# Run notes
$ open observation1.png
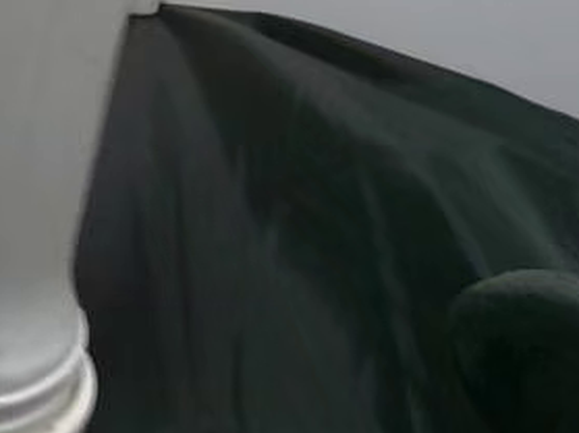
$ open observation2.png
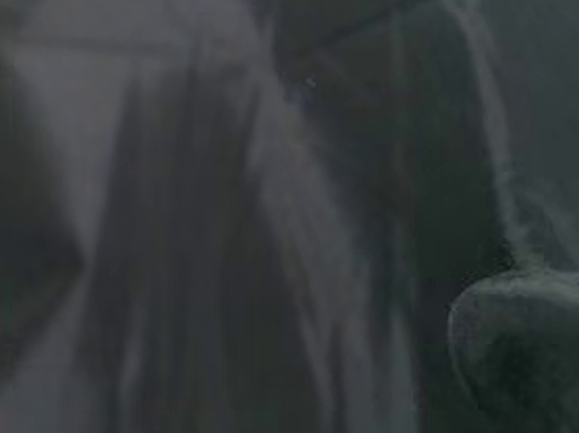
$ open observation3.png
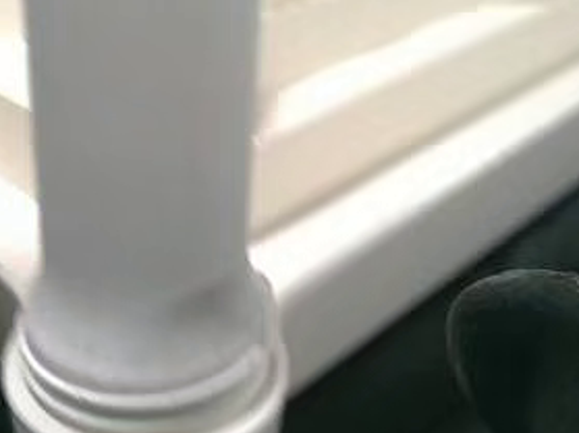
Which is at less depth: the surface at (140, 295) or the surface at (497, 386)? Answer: The surface at (497, 386).
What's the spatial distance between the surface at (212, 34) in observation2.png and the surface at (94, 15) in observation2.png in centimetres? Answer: About 6.0 cm.
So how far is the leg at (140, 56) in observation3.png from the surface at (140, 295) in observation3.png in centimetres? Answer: About 3.7 cm.
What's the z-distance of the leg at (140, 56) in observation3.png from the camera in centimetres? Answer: About 10.2 cm.
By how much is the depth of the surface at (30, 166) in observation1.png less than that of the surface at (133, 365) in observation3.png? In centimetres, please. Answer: 2.1 cm.
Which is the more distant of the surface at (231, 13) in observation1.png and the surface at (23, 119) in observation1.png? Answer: The surface at (231, 13) in observation1.png.
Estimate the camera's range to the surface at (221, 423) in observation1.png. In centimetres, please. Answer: About 20.8 cm.
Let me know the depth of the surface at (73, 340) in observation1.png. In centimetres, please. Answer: About 12.8 cm.
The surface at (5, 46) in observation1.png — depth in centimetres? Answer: About 9.6 cm.
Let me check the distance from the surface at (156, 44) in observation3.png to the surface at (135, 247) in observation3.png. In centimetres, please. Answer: About 3.0 cm.
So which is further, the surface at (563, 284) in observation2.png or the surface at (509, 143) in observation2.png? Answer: The surface at (509, 143) in observation2.png.
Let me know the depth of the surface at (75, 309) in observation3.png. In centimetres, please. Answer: About 12.5 cm.
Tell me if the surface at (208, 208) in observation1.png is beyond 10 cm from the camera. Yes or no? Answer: Yes.
